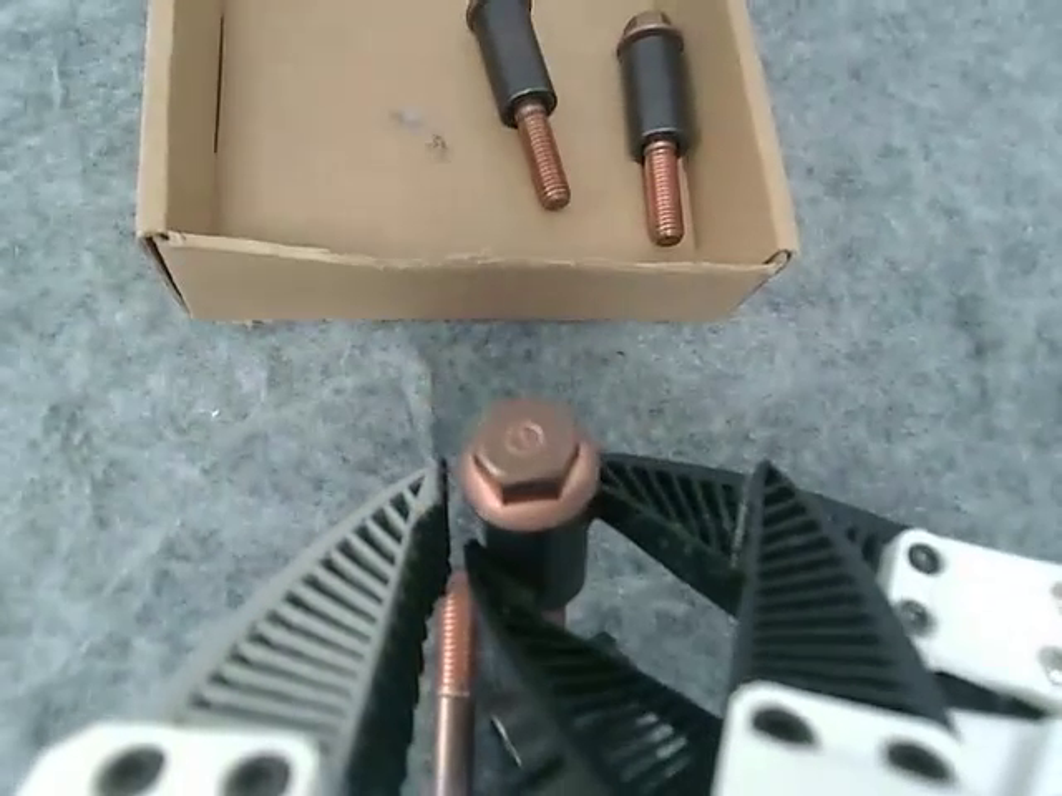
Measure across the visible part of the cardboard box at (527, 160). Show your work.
True size ≈ 15.4 cm
Edge pixels: (140, 160), (780, 160)
Size in the image = 780 − 140 = 640 px
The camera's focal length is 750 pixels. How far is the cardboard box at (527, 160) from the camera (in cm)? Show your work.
Depth = focal length × true size ÷ size in the image = 750 × 15.4 ÷ 640 = 18.0 cm
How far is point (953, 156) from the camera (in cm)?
25.3
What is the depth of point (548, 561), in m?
0.108
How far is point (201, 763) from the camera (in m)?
0.070
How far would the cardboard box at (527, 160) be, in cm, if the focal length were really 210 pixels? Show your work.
Depth = focal length × true size ÷ size in the image = 210 × 15.4 ÷ 640 = 5.1 cm
